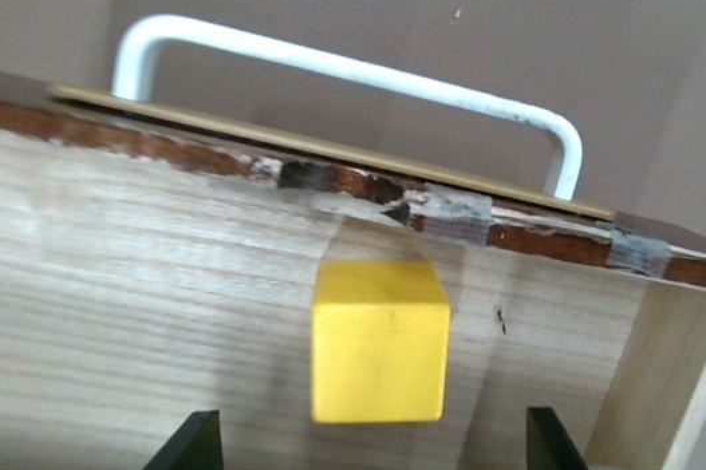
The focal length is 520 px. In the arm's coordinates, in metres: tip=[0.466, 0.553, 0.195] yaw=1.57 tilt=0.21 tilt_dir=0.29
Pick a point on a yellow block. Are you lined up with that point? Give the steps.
Yellow block: pixel (379, 340)
Spot straight below the gripper: (374, 386)
Error right in the image ≈ 0.002 m
Error up in the image ≈ 0.018 m
Image right, in the arm's axes = (cos(yaw), sin(yaw)) = (cos(1.57), sin(1.57)) = (0.001, 1.000)
Image up, in the arm's axes = (-sin(yaw), cos(yaw)) = (-1.000, 0.001)
Move = error right × image right + error up × image up = 0.002 × (0.001, 1.000) + 0.018 × (-1.000, 0.001) = (-0.018, 0.002) m
New position = tip + move = (0.466, 0.553) + (-0.018, 0.002) = (0.448, 0.555) m
Length of the move = √((-0.018)² + 0.002²) = 0.018 m
Lined up (within 0.02 m)? 0.018 < 0.02, so yes
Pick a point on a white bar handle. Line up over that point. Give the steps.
White bar handle: pixel (353, 75)
Spot straight below the gripper: (374, 386)
Error right in the image ≈ -0.003 m
Error up in the image ≈ 0.103 m
Image right, in the arm's axes = (cos(yaw), sin(yaw)) = (cos(1.57), sin(1.57)) = (0.001, 1.000)
Image up, in the arm's axes = (-sin(yaw), cos(yaw)) = (-1.000, 0.001)
Move = error right × image right + error up × image up = -0.003 × (0.001, 1.000) + 0.103 × (-1.000, 0.001) = (-0.103, -0.003) m
New position = tip + move = (0.466, 0.553) + (-0.103, -0.003) = (0.363, 0.550) m
Length of the move = √((-0.103)² + (-0.003)²) = 0.103 m
Lined up to begin with (within 0.02 m)? 0.103 ≥ 0.02, so no
